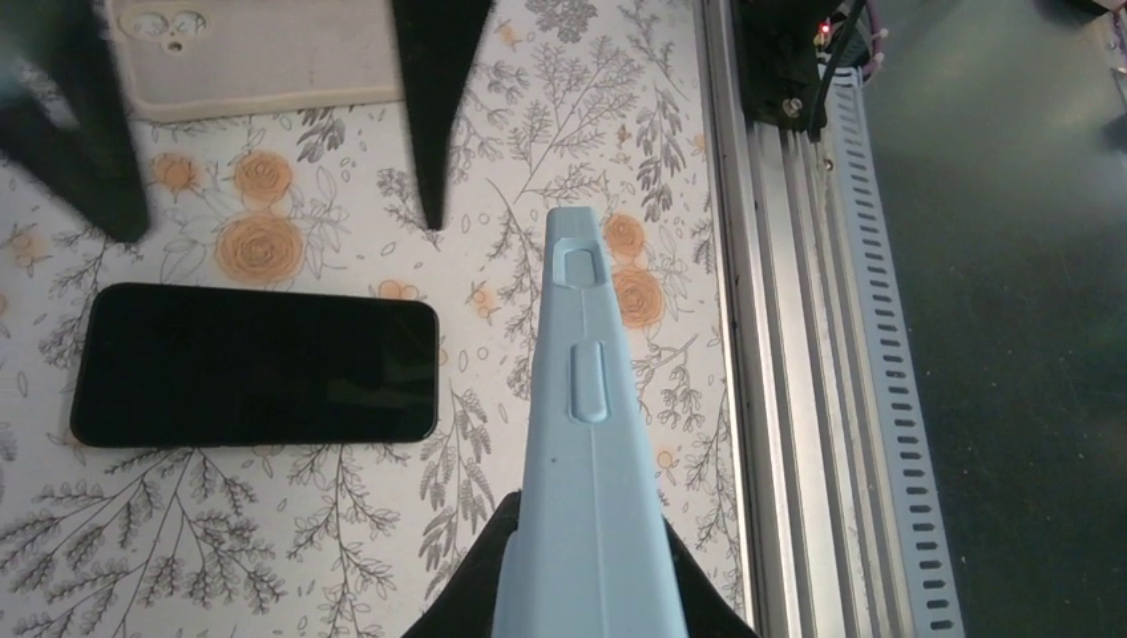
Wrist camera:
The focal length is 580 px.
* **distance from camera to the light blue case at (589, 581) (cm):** 5.1
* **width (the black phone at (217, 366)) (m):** 0.071
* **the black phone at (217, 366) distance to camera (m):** 0.254
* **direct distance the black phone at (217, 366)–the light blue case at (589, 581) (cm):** 25.7
